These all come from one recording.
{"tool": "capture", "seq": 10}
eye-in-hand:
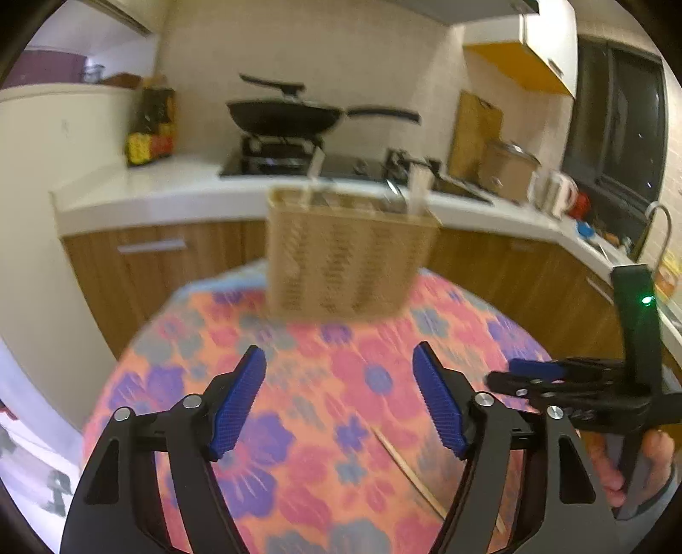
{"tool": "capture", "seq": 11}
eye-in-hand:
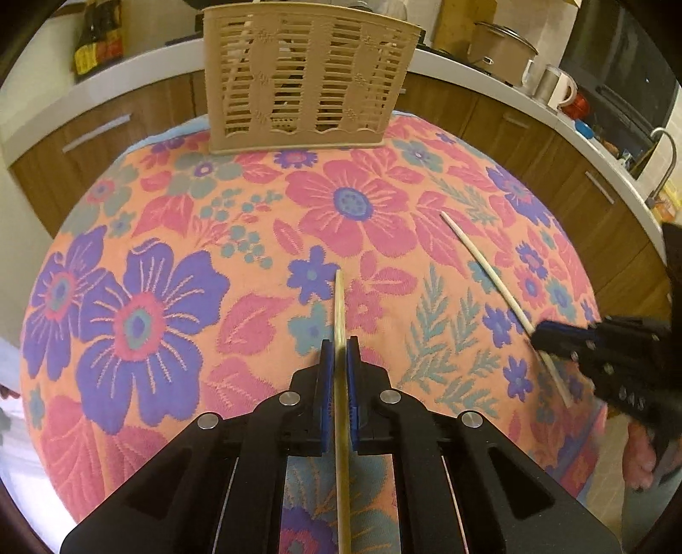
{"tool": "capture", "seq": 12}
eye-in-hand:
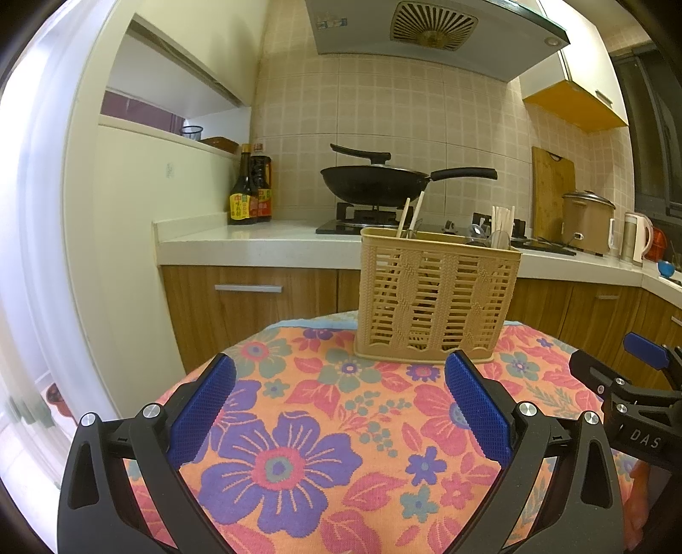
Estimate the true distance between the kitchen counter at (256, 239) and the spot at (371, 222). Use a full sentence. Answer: Measured point to point, the kitchen counter at (256, 239) and the spot at (371, 222) are 14 inches apart.
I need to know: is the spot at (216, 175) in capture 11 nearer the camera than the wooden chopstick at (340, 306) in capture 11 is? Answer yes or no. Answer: No
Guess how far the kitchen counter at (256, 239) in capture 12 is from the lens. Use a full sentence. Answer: The camera is separated from the kitchen counter at (256, 239) in capture 12 by 18 inches.
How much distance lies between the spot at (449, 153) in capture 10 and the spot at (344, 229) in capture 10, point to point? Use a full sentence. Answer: As the crow flies, the spot at (449, 153) in capture 10 to the spot at (344, 229) in capture 10 is 45 inches.
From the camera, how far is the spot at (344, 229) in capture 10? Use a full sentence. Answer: The image puts the spot at (344, 229) in capture 10 at a depth of 10 inches.
